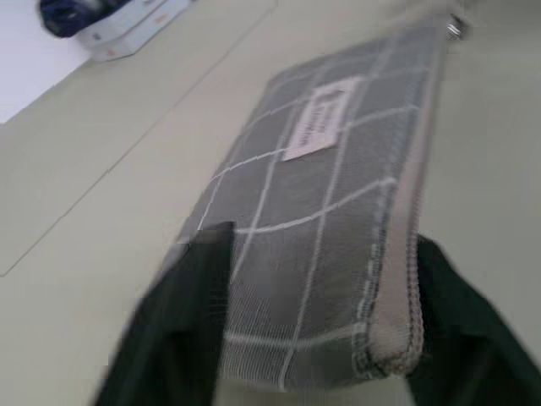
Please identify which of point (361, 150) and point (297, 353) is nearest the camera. point (297, 353)
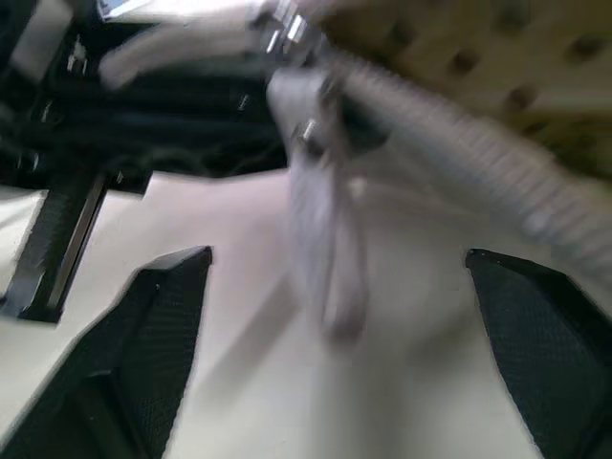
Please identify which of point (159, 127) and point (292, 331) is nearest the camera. point (159, 127)
